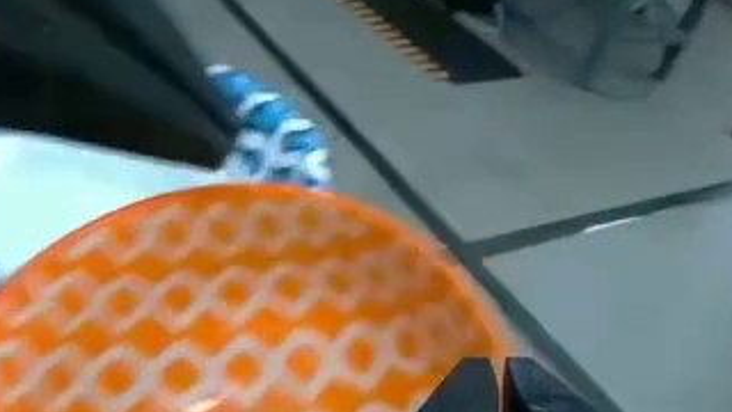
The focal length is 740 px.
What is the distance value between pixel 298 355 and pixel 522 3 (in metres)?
3.470

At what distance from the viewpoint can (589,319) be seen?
1918 mm

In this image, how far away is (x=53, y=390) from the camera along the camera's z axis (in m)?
0.141

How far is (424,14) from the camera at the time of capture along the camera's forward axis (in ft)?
10.645

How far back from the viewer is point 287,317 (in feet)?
0.495

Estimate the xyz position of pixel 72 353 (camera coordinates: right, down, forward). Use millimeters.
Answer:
(-55, 28, 143)

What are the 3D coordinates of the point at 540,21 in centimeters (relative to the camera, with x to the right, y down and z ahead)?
(79.7, -82.6, 338.0)

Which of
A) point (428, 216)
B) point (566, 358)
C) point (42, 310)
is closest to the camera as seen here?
point (42, 310)

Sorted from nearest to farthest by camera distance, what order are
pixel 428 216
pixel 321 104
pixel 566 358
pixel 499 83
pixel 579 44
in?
pixel 566 358 < pixel 428 216 < pixel 321 104 < pixel 499 83 < pixel 579 44

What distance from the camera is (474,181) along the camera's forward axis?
2.307 meters

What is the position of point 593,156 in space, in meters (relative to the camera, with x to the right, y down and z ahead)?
(0.814, -0.174, 2.612)

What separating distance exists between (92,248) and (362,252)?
0.051m

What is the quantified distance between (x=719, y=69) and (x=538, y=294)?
226.0 cm

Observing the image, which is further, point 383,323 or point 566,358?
point 566,358

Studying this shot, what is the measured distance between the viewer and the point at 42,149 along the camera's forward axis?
35.6cm

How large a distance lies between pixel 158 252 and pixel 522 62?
3087 mm

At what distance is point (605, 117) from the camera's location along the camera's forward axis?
9.450ft

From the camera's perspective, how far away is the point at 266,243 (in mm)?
153

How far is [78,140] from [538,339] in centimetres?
175.8

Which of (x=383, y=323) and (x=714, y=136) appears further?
(x=714, y=136)

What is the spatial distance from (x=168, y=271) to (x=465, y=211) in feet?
6.721

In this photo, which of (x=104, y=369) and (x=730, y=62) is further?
(x=730, y=62)

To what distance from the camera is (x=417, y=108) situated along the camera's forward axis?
2.590m
